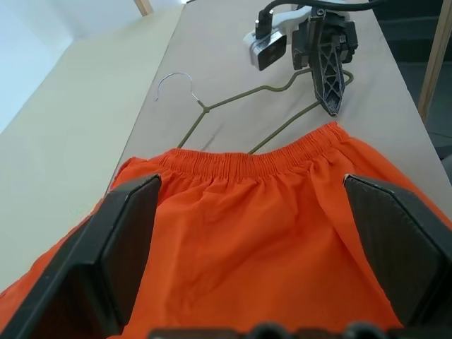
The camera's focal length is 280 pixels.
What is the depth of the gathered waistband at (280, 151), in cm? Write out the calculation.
Real size: about 17.6 cm
Edge pixels: (173, 170), (339, 142)
Size in pixels = sqrt((339 - 173)^2 + (170 - 142)^2) = 168 px
Depth = focal length * real size / size in pixels = 280 * 17.6 / 168 = 29.3 cm
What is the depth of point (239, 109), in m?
0.39
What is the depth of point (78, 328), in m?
0.06
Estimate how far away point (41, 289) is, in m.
0.06
